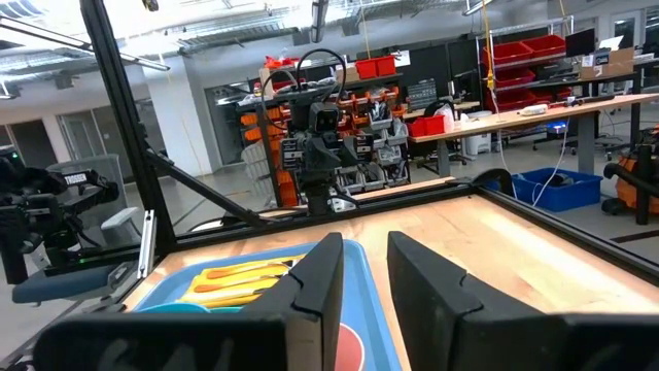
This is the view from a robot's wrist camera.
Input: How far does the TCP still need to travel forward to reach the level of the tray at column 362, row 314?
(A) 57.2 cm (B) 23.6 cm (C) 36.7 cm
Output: (B)
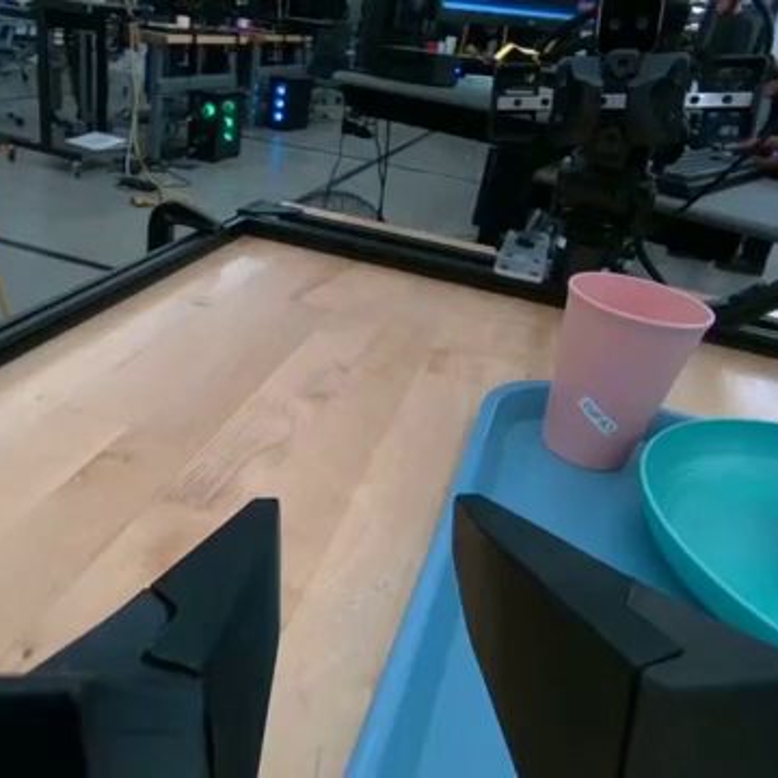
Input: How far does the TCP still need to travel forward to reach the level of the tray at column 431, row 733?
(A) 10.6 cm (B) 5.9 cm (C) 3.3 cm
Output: (A)
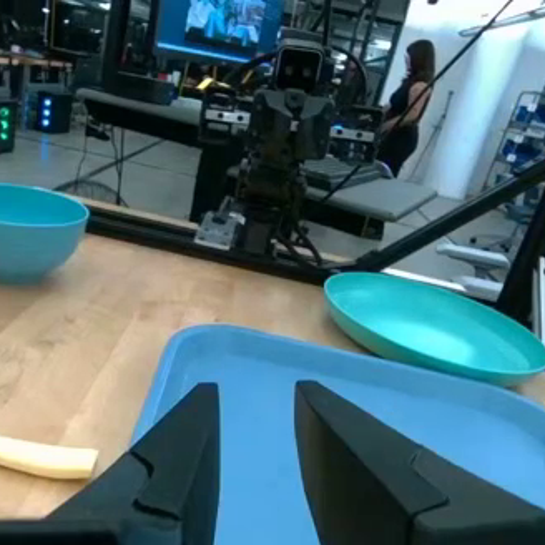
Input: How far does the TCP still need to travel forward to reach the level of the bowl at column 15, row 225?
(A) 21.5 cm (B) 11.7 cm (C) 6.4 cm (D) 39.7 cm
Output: (D)
